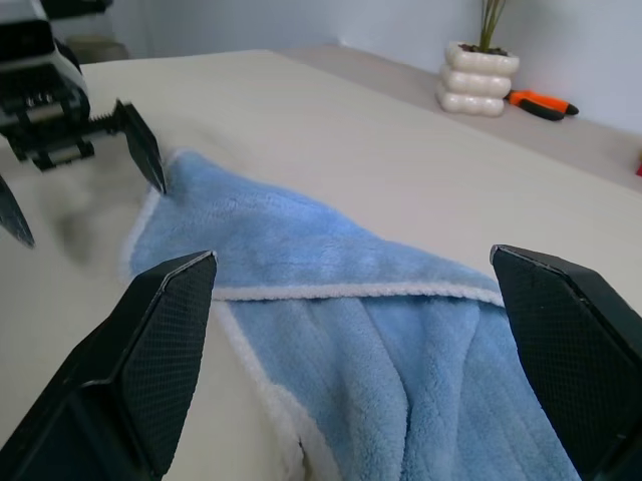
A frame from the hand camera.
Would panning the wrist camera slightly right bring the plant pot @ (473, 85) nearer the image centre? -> Yes
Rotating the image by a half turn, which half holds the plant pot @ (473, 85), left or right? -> Left
